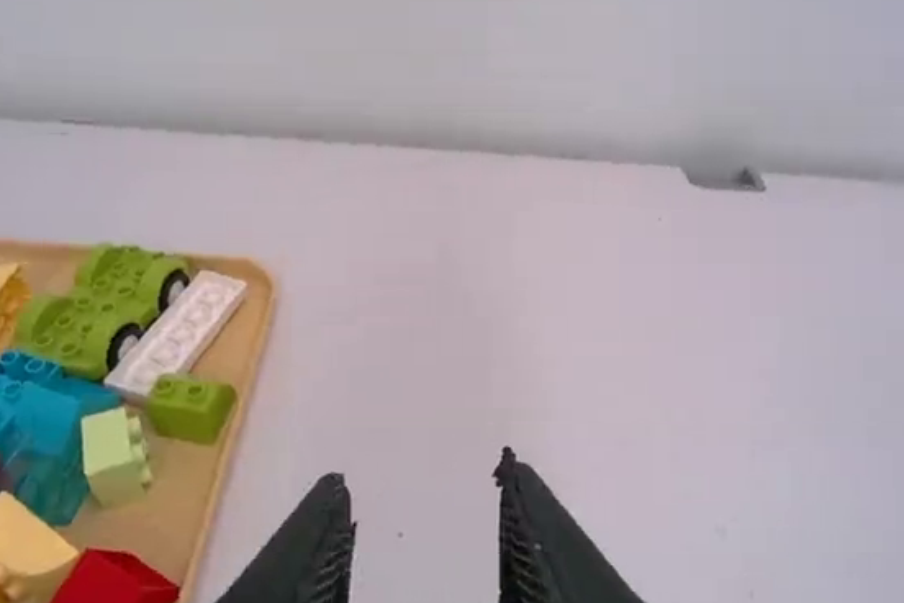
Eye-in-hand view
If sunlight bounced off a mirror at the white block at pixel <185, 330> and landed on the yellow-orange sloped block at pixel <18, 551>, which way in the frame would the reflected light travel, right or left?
left
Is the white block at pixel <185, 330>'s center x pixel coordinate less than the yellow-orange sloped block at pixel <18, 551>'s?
no
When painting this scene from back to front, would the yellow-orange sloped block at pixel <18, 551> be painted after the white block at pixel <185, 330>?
yes
